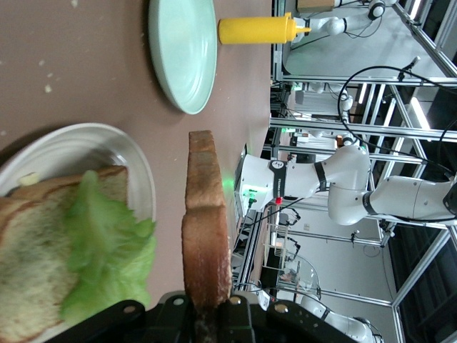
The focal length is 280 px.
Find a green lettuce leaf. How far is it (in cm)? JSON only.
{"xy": [111, 257], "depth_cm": 23.3}
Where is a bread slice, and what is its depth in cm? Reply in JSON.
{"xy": [37, 281], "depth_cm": 18.9}
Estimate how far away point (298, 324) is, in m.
0.099
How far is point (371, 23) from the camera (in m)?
2.171
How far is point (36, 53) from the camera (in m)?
0.195
